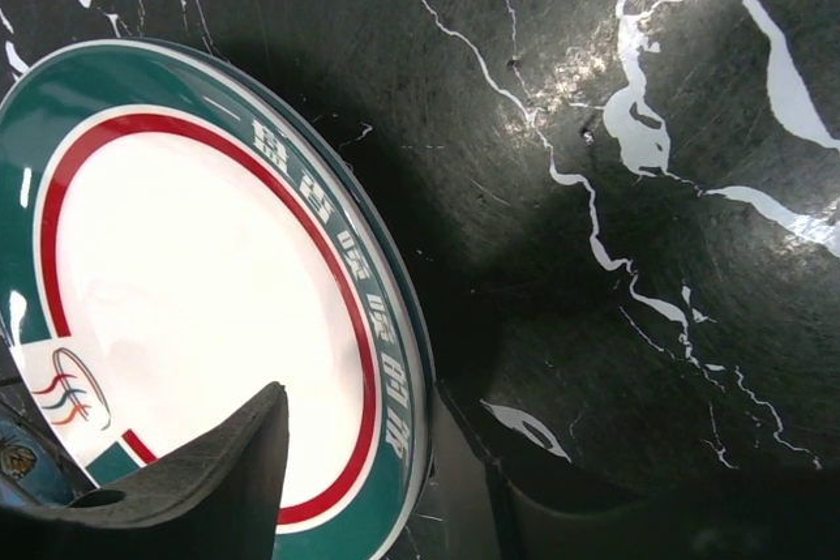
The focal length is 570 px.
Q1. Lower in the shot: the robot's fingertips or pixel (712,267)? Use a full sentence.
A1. In the shot, the robot's fingertips appear lower than pixel (712,267).

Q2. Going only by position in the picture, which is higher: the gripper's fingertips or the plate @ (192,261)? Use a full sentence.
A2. In the picture, the plate @ (192,261) appears higher than the gripper's fingertips.

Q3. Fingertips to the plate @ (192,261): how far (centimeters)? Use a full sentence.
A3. The Euclidean distance from the gripper fingertips to the plate @ (192,261) is 7.5 centimeters.

